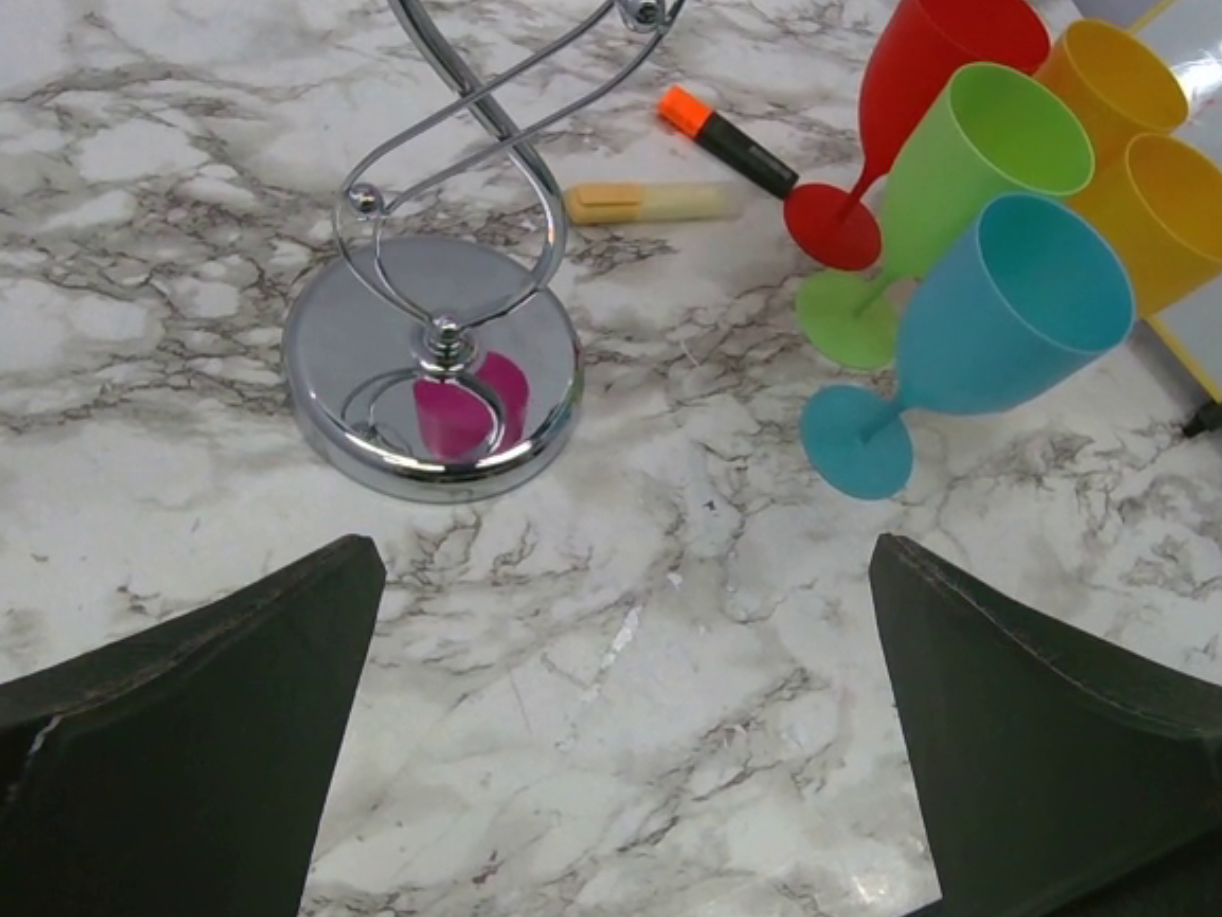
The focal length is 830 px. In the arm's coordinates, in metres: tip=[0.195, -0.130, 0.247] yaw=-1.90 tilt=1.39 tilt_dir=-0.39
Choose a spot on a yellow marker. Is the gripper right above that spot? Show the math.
Yellow marker: at (594, 204)
Where the gripper would land: (464, 755)
Offset right in the image: about 0.038 m
Offset up in the image: about 0.308 m
Image right, in the arm's axes = (cos(yaw), sin(yaw)) = (cos(-1.90), sin(-1.90)) = (-0.323, -0.946)
Image up, in the arm's axes = (-sin(yaw), cos(yaw)) = (0.946, -0.323)
Move = offset right * image right + offset up * image up = 0.038 * (-0.323, -0.946) + 0.308 * (0.946, -0.323) = (0.279, -0.135) m
New position = tip + move = (0.195, -0.130) + (0.279, -0.135) = (0.474, -0.265) m
Length of the move = sqrt(0.279^2 + (-0.135)^2) = 0.310 m
Lined up (within 0.02 m)? 0.310 >= 0.02, so no
